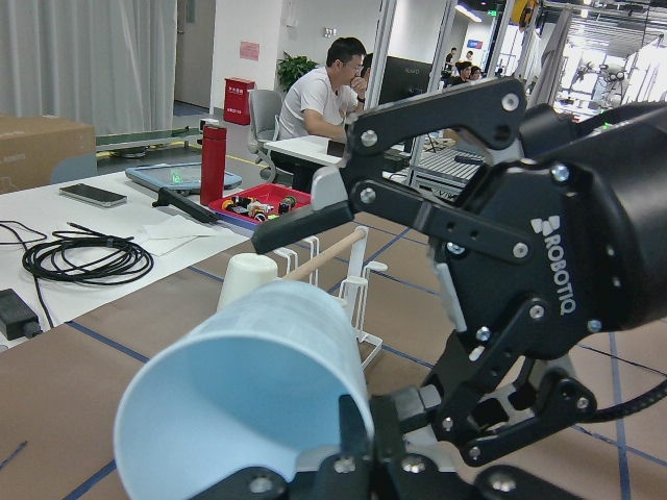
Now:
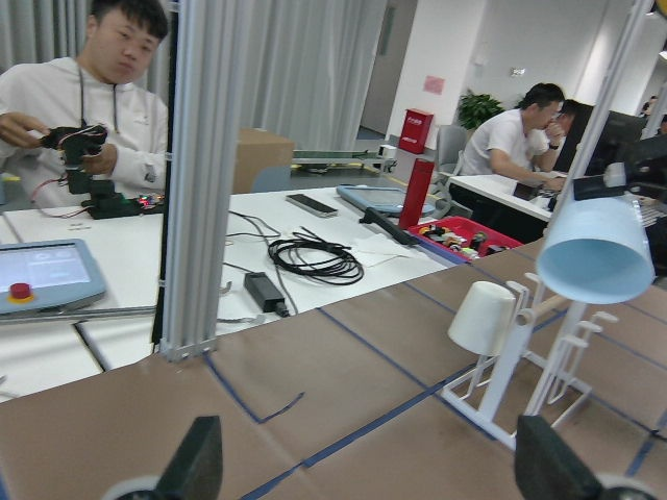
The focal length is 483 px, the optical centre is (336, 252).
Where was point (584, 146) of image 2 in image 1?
[370, 94]
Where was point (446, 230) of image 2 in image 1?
[252, 200]
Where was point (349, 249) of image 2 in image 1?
[133, 239]
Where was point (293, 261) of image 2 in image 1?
[57, 267]
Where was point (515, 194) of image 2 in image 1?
[329, 152]
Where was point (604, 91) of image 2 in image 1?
[380, 37]
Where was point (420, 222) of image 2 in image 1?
[224, 195]
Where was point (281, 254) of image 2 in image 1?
[43, 261]
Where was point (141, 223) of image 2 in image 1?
out of view
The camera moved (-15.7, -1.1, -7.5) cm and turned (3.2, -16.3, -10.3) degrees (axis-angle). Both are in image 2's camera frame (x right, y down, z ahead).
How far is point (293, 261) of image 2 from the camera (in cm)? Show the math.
Match in image 1: (57, 267)
Lens distortion: small
With the camera's turn undone = (57, 267) rotated by (-3.2, 16.3, 10.3) degrees = (217, 258)
Disparity in x = 217 - 293 = -76 px
Pixels from centre = 217 - 336 = -119 px
Depth = (focal length * move right - pixels from centre * move ahead) / disparity = (483 * (-15.7) - (-119) * (-7.5)) / (-76) = (-7583.1 - 892.5) / (-76) = -8475.6 / (-76) = 111.5 cm
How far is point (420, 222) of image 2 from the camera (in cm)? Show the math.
Match in image 1: (224, 195)
Lens distortion: small
With the camera's turn undone = (224, 195) rotated by (-3.2, 16.3, 10.3) degrees = (372, 217)
Disparity in x = 372 - 420 = -48 px
Pixels from centre = 372 - 336 = 36 px
Depth = (focal length * move right - pixels from centre * move ahead) / disparity = (483 * (-15.7) - 36 * (-7.5)) / (-48) = (-7583.1 - (-270)) / (-48) = -7313.1 / (-48) = 152.4 cm
